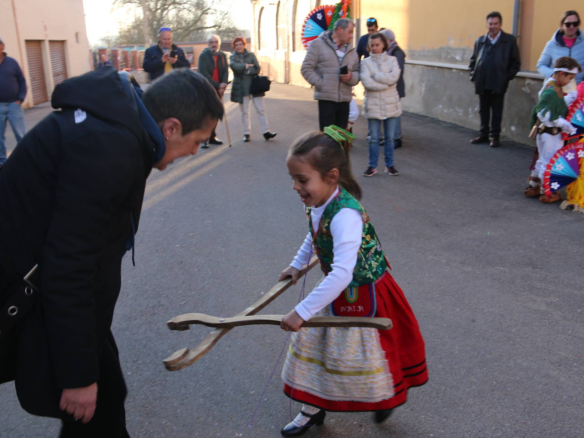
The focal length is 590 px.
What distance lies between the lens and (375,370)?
2546 mm

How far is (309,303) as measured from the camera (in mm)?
2394

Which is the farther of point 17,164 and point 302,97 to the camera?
point 302,97

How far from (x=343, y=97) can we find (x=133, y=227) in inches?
256

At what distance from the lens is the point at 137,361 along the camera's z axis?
3536mm

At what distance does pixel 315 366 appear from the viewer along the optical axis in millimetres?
2650

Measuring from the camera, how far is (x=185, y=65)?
1099 centimetres

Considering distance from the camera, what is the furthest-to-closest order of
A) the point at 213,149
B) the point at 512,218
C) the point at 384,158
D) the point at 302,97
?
the point at 302,97 > the point at 213,149 > the point at 384,158 > the point at 512,218

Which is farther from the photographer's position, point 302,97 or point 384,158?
point 302,97

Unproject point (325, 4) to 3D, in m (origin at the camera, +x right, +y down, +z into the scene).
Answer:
(1.15, -7.47, 20.37)

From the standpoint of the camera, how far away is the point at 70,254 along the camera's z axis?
1599mm

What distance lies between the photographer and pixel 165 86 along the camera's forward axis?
1.80 meters

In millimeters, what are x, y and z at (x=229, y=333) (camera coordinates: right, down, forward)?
(-412, 757, 3856)

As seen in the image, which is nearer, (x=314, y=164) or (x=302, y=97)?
(x=314, y=164)

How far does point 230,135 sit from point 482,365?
914 centimetres

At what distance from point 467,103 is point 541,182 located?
16.7 ft

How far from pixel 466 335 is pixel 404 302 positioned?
3.95 feet

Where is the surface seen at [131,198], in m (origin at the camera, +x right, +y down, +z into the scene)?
(-0.48, -0.06, 1.74)

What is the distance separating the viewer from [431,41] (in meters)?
12.6

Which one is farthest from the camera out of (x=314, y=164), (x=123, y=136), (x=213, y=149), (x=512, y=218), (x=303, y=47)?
(x=303, y=47)

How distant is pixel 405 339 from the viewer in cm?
268

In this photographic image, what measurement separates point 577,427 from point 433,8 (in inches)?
438

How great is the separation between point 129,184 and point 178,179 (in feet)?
22.1
